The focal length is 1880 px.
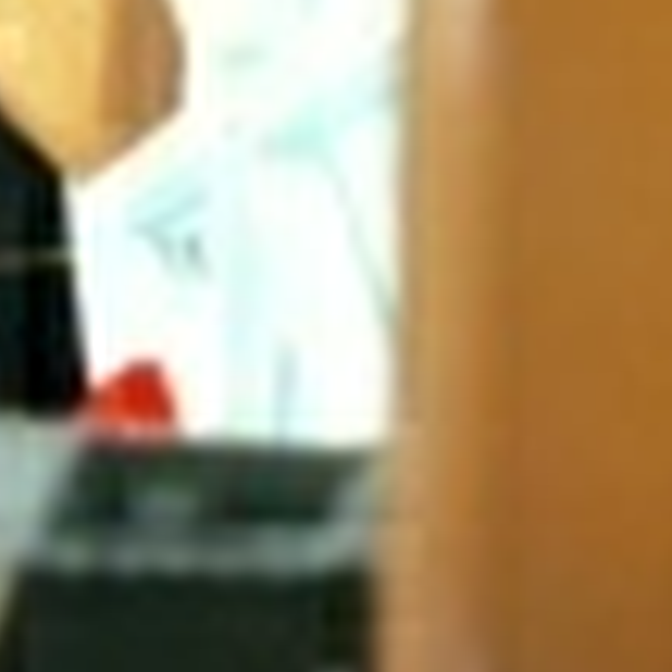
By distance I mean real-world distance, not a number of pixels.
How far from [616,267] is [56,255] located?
725 millimetres

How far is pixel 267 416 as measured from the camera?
27.9cm

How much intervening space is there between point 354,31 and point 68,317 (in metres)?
0.563

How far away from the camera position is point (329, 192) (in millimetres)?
250

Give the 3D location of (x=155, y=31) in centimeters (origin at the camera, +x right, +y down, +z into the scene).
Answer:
(-3.0, -5.1, 32.1)

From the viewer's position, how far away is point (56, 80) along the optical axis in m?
0.348

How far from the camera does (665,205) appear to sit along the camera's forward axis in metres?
0.045

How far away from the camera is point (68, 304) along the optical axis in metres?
0.768

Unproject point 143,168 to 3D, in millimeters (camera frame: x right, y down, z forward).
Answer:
(-30, -26, 301)

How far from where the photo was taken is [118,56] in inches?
12.94

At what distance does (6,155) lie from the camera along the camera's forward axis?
736 mm

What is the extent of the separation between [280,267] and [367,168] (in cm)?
1.8

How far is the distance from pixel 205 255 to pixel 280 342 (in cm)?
6.5

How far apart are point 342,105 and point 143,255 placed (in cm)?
11.1

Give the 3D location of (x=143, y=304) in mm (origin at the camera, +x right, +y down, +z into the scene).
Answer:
(-37, -6, 370)

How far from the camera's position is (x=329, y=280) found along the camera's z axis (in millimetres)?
242

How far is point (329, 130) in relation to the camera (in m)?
0.252

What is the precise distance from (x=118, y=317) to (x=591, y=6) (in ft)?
1.108
